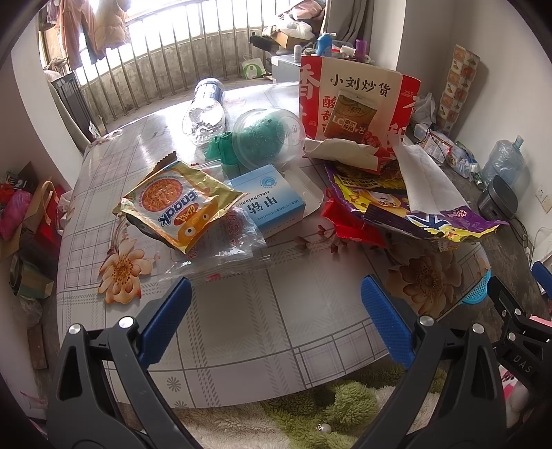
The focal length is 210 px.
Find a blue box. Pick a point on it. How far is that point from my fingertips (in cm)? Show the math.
Where the fingertips would meet: pixel (277, 275), depth ≈ 13.1 cm
Blue box: pixel (273, 204), depth ≈ 20.5 cm
Ahead = object depth - fingertip depth = 20.5 - 13.1 = 7.4 cm
Right of the fingertips ≈ -0.4 cm
Down from the fingertips ≈ -4.9 cm
Distance = sqrt(ahead^2 + right^2 + down^2) = sqrt(7.4^2 + (-0.4)^2 + (-4.9)^2) = 8.9 cm
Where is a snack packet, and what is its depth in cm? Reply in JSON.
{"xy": [177, 200], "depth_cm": 18.5}
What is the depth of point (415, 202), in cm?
19.5
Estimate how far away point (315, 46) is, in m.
1.159
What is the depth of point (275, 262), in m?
0.203
